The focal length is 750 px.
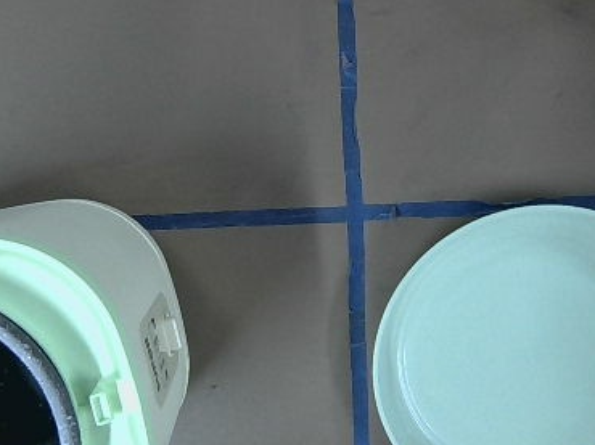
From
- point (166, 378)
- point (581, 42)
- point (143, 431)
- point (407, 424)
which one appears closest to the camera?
point (143, 431)

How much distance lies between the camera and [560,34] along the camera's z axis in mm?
441

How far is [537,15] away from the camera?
43.9 centimetres

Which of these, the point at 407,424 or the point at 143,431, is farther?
the point at 407,424

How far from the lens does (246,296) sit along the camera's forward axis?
1.553ft

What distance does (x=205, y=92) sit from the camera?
1.481 feet

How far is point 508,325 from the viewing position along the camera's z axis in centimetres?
46.6

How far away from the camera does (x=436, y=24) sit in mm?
441

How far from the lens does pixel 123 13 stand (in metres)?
0.444

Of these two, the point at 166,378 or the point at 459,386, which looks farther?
the point at 459,386

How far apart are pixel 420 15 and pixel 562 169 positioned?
12.7 centimetres

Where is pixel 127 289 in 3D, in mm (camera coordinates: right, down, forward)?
(-79, 31, 347)

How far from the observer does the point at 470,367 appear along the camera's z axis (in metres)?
0.470

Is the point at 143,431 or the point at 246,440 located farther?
the point at 246,440

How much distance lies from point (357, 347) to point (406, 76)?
172 millimetres

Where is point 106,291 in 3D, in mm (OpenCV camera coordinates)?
(-82, 30, 321)

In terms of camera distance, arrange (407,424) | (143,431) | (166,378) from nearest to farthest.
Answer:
(143,431), (166,378), (407,424)

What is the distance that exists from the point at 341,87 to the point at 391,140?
0.044 meters

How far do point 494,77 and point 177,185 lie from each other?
0.202 meters

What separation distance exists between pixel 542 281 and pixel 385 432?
13.9 cm

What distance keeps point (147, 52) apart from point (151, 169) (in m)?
0.071

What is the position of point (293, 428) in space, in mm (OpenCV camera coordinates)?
(-3, 133, 489)

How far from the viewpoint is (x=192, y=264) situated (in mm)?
471
